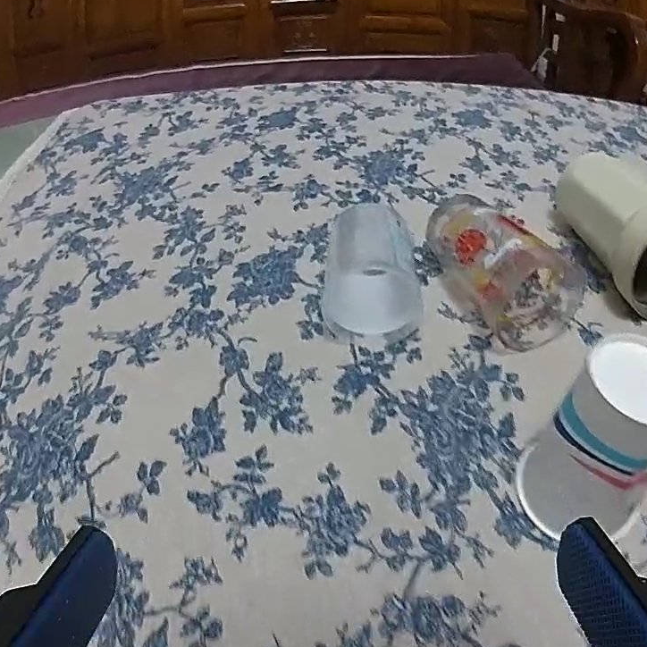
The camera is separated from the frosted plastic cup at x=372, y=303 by 321 millimeters.
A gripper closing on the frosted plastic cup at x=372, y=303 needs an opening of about 53 millimeters.
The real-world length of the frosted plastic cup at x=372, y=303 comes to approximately 92 millimeters.
